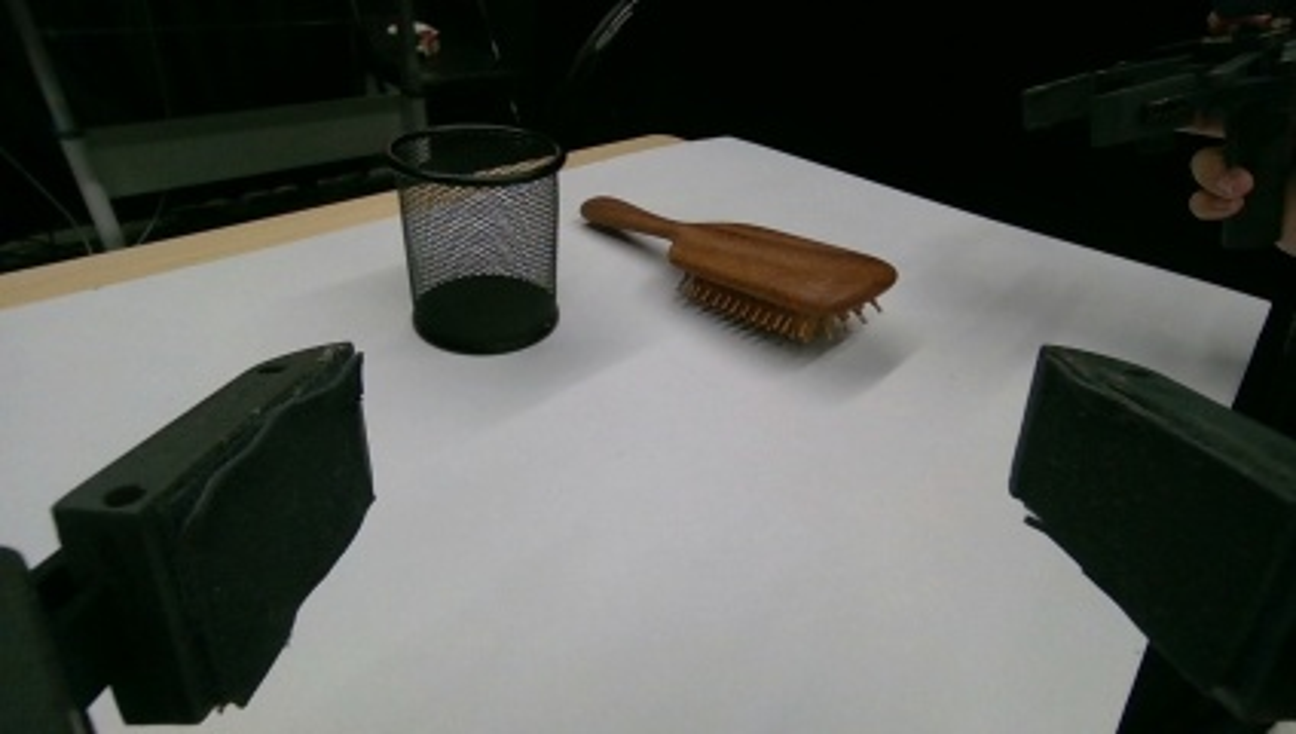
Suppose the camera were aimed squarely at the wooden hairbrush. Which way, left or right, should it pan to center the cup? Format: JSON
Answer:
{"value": "left"}
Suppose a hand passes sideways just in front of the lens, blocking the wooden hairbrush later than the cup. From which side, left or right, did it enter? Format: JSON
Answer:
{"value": "left"}
